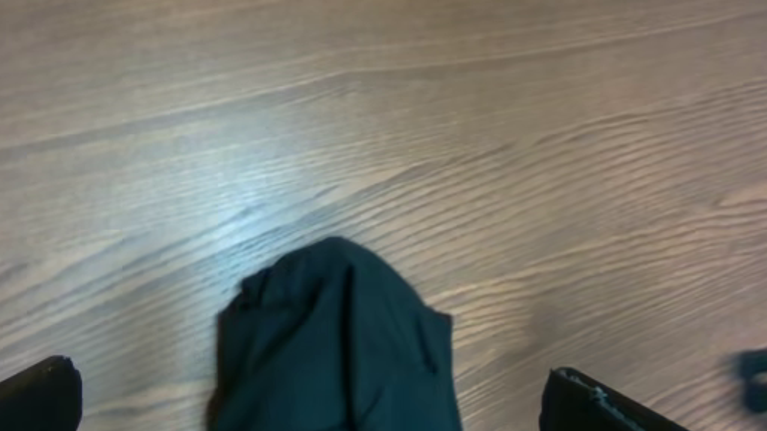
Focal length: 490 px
In the photo, the fabric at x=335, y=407 is found to the right of the gripper.
Ignoring sideways offset, the fabric is ahead of the fingertips along the tool axis by 17 cm.
